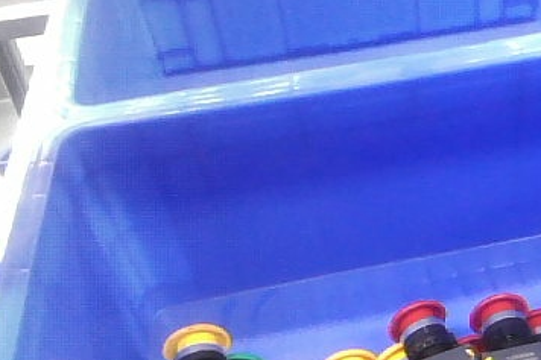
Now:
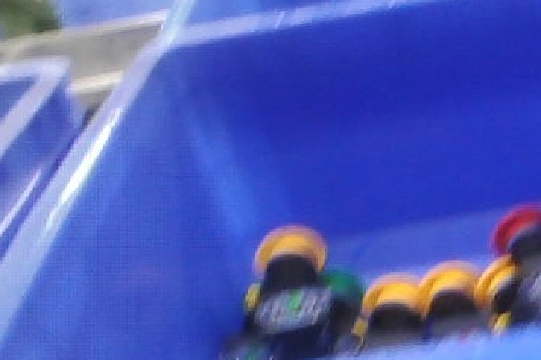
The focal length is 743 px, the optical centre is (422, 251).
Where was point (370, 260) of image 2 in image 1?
[270, 314]
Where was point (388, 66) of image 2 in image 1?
[289, 147]
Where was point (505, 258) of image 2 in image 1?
[399, 345]
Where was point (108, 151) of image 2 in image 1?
[22, 309]
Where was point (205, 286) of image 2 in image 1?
out of view
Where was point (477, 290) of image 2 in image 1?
out of view
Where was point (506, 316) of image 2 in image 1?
out of view
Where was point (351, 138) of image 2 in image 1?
[252, 208]
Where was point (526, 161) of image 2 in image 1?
[419, 222]
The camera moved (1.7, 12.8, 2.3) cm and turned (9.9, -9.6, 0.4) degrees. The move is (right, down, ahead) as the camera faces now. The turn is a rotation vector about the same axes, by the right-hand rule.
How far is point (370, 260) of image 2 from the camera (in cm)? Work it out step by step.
Match in image 1: (270, 314)
Lens distortion: small
With the camera's turn undone = (270, 314) rotated by (-9.9, 9.6, -0.4) degrees = (395, 445)
Parallax in y = 445 - 260 = 185 px
Pixels from centre = 445 - 251 = 194 px
Depth = (focal length · move down - pixels from centre · move ahead) / parallax = (743 · 12.8 - 194 · 2.3) / 185 = (9510.4 - 446.2) / 185 = 9064.2 / 185 = 49.0 cm
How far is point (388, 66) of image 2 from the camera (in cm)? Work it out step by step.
Match in image 1: (289, 147)
Lens distortion: small
With the camera's turn undone = (289, 147) rotated by (-9.9, 9.6, -0.4) degrees = (416, 277)
Parallax in y = 277 - 66 = 211 px
Pixels from centre = 277 - 251 = 26 px
Depth = (focal length · move down - pixels from centre · move ahead) / parallax = (743 · 12.8 - 26 · 2.3) / 211 = (9510.4 - 59.8) / 211 = 9450.6 / 211 = 44.8 cm
